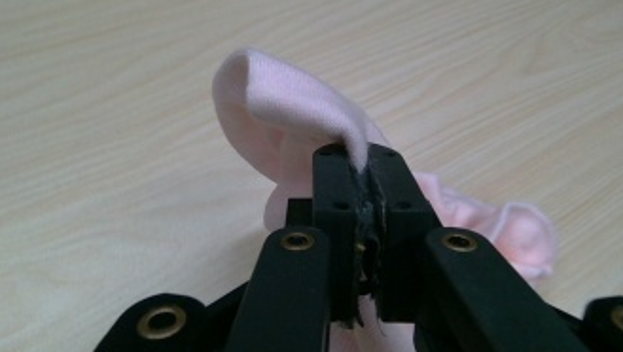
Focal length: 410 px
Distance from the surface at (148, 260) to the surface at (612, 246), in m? 0.24
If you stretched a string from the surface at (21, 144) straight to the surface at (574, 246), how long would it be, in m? 0.31
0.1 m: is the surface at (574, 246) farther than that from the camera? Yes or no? yes
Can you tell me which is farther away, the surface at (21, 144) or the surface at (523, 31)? surface at (523, 31)
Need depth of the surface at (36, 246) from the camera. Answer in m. 0.20
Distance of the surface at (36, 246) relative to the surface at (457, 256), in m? 0.20
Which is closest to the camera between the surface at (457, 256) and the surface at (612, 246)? surface at (457, 256)
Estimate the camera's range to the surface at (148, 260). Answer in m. 0.20
